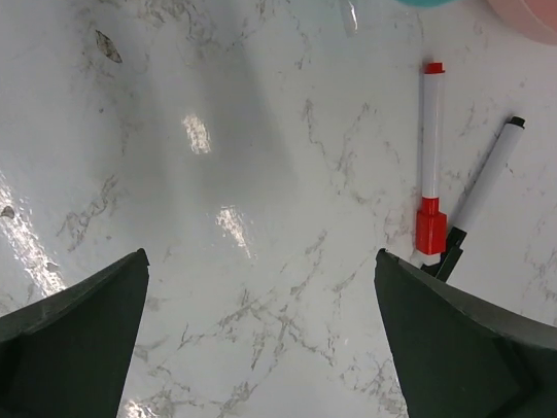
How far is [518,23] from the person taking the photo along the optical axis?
191 mm

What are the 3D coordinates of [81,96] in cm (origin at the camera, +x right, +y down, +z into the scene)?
(-8.0, -4.6, 16.0)

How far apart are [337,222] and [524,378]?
0.512 feet

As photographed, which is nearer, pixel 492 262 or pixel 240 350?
pixel 240 350

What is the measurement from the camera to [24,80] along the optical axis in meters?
0.152

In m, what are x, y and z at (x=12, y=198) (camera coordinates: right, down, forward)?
(-0.111, -0.005, 0.164)

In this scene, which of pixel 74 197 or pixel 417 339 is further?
pixel 74 197

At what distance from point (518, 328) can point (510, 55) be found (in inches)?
7.68

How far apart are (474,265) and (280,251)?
5.39 inches

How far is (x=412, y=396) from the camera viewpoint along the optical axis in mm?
115

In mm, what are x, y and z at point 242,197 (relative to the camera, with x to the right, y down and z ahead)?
(-18, -6, 197)

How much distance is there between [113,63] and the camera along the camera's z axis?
160 millimetres

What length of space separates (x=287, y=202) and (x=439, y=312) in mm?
118

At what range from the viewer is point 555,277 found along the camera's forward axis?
298 millimetres

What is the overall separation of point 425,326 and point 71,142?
0.491ft

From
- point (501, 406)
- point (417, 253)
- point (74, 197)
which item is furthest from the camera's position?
point (417, 253)

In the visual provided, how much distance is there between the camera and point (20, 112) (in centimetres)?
15.5

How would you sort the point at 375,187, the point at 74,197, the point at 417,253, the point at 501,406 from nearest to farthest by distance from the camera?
the point at 501,406 < the point at 74,197 < the point at 375,187 < the point at 417,253

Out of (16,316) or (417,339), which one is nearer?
(16,316)

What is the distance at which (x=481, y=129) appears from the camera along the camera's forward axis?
232 millimetres

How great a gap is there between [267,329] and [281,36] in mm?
154

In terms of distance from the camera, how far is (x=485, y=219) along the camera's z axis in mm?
255

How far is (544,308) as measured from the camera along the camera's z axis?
0.305 metres
